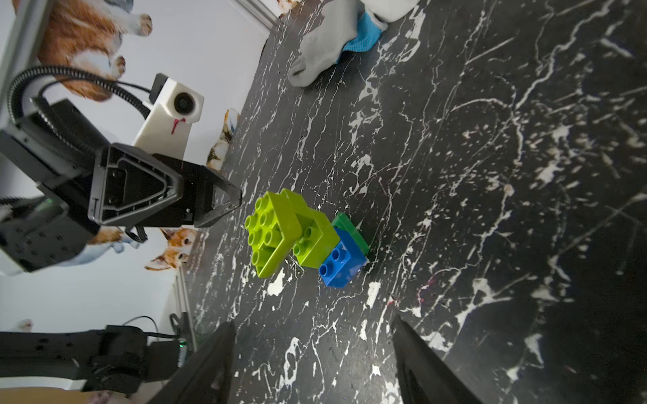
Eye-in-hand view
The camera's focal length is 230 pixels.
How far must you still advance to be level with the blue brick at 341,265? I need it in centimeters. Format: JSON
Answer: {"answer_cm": 6.8}
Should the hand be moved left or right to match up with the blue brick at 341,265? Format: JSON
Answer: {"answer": "right"}
